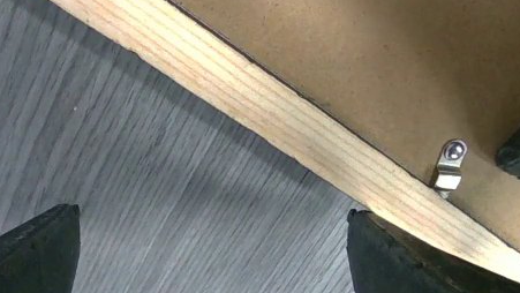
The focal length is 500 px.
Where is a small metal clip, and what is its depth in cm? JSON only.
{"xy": [446, 177], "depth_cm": 15.0}
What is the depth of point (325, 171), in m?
0.136
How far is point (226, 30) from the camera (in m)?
0.126
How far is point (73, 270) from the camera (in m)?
0.145
